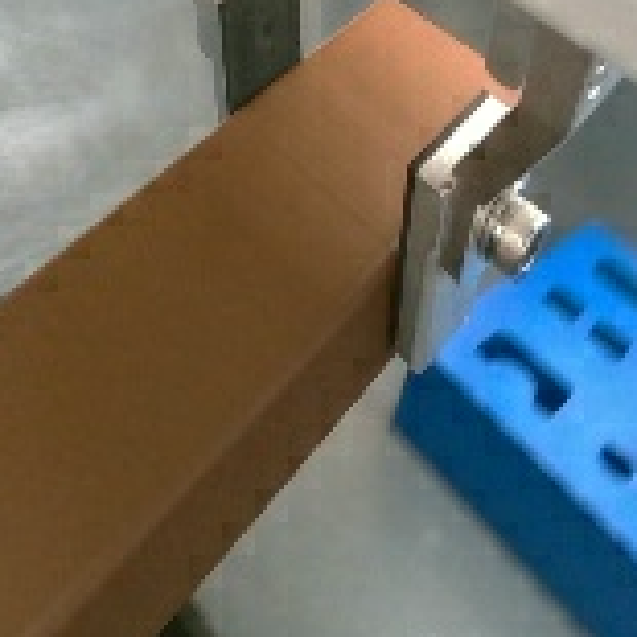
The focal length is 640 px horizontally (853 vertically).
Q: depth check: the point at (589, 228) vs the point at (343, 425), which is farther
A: the point at (589, 228)
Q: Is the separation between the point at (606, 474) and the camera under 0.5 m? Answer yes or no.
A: yes
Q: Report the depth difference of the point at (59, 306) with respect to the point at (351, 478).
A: -0.232 m
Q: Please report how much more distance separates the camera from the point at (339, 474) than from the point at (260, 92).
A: 0.195 m
